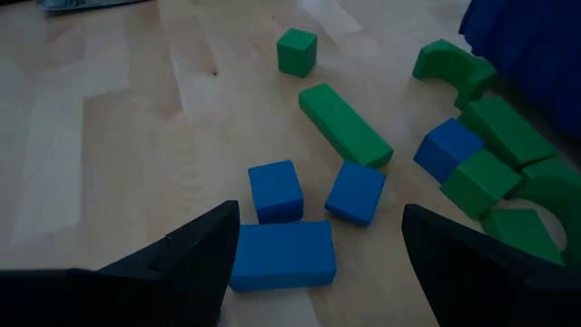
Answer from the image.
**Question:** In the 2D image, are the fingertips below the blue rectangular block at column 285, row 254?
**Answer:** No

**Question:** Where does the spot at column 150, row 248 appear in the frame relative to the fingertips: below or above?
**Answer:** Below

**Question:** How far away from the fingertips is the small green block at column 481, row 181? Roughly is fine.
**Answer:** About 13 centimeters

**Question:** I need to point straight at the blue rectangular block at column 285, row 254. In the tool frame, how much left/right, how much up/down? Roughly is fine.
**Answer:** Left 1 centimeter, down 5 centimeters

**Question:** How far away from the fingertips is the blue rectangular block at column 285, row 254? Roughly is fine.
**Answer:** About 6 centimeters

